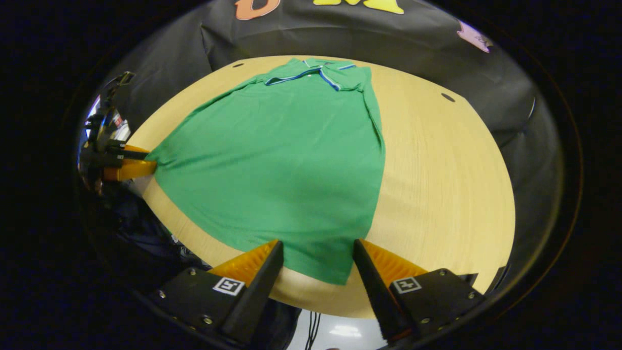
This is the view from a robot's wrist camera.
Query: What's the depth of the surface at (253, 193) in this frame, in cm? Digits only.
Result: 17.0
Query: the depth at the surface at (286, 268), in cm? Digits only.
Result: 12.6
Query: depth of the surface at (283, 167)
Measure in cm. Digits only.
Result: 18.7
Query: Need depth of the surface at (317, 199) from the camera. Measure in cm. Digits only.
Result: 16.4
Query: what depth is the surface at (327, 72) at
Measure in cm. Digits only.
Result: 35.0
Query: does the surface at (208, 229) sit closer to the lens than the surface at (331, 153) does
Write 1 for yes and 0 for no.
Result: 1
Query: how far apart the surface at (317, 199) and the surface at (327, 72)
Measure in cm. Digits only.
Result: 38.7
